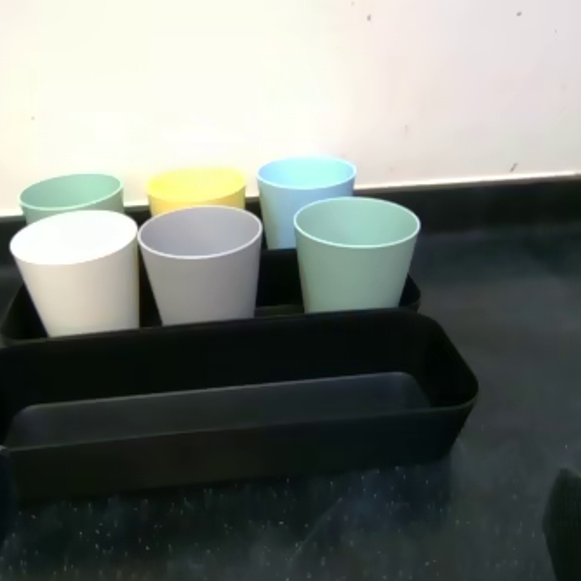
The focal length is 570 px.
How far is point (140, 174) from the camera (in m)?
0.479
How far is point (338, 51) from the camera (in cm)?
44.1
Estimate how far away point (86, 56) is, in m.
0.427
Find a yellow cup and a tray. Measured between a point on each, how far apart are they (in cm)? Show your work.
Yellow cup: at (176, 188), depth ~ 41.2 cm
Tray: at (329, 392), depth ~ 33.9 cm
Difference across the image ~ 17.2 cm
Depth difference = 41.2 - 33.9 = 7.3 cm
Total distance = sqrt(difference across the image**2 + depth difference**2) = sqrt(17.2**2 + 7.3**2) = 18.7 cm
